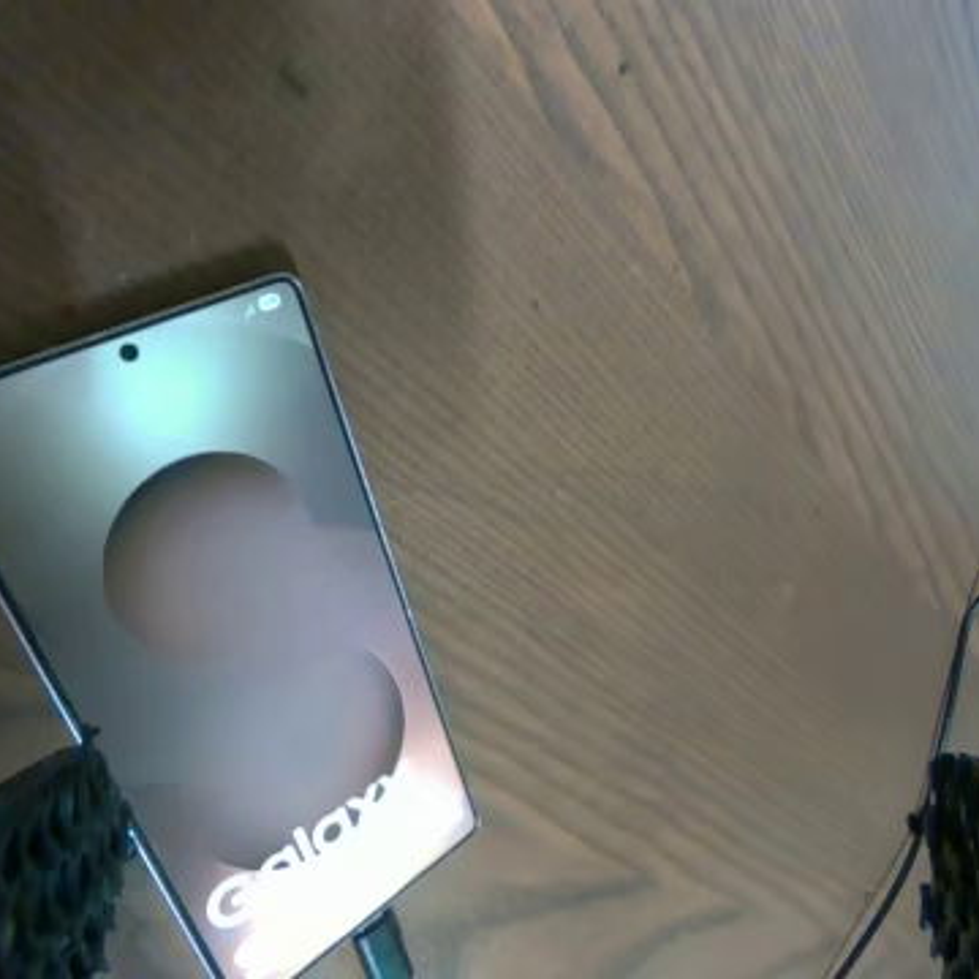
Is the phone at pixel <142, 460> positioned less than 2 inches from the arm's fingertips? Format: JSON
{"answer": false}
